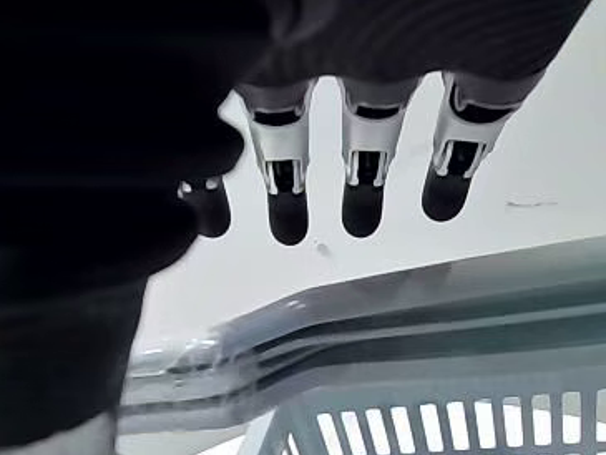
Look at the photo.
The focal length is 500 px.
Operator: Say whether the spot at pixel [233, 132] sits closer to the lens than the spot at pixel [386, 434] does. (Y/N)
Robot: Y
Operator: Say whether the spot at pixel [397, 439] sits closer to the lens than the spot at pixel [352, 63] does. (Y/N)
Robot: N
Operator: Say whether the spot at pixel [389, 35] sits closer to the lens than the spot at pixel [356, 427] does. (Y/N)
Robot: Y
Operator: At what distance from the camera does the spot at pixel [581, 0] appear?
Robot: 8.7 centimeters
